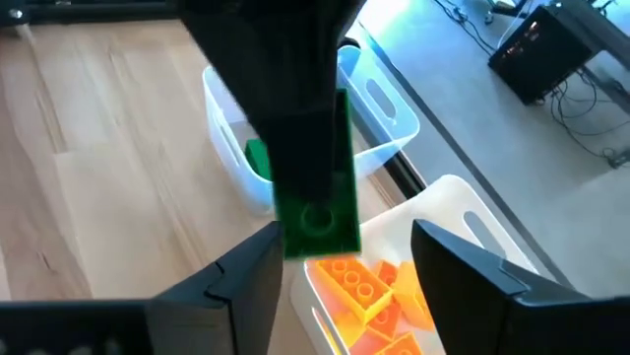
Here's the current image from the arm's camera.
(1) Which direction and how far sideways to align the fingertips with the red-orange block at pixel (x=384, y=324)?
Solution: Roughly 4.3 cm to the right for the red-orange block at pixel (x=384, y=324).
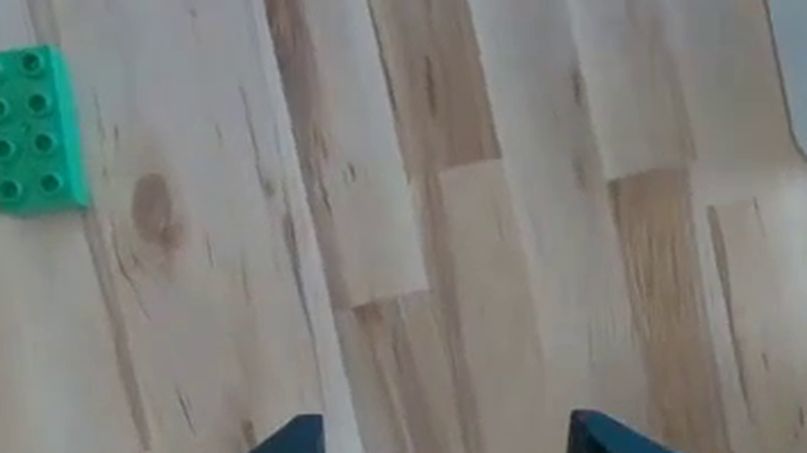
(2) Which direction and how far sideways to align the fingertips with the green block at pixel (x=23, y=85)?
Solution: Roughly 15.5 cm to the left for the green block at pixel (x=23, y=85).
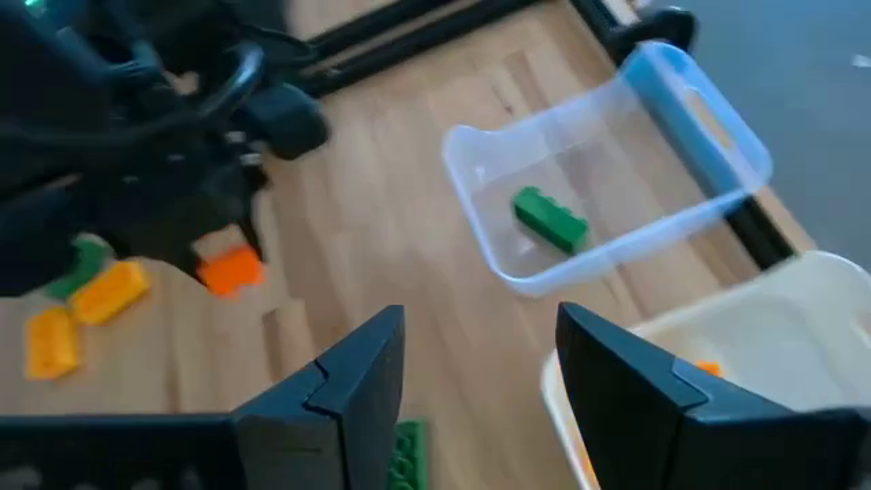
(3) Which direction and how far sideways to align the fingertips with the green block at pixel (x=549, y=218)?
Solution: Roughly 7.2 cm to the right for the green block at pixel (x=549, y=218).
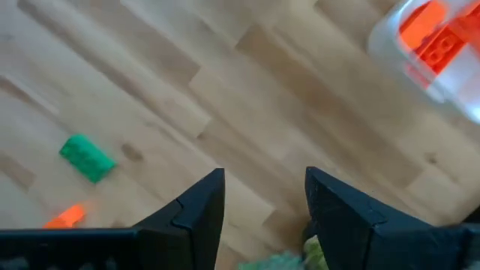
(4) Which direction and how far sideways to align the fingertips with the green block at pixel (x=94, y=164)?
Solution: Roughly 20.9 cm to the left for the green block at pixel (x=94, y=164).
